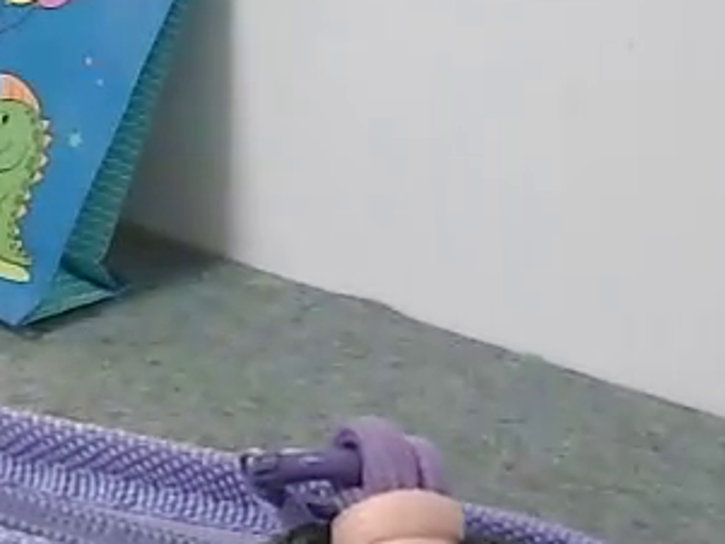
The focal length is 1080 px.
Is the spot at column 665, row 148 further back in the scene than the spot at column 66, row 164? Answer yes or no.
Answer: No.
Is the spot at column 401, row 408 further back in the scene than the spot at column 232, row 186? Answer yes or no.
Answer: No.
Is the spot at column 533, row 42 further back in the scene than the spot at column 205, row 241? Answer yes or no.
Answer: No.
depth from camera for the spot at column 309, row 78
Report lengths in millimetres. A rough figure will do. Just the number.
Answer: 639
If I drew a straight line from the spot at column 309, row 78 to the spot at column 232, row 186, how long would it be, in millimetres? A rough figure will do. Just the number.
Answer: 98
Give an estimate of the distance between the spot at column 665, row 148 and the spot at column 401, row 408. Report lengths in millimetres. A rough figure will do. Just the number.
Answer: 189
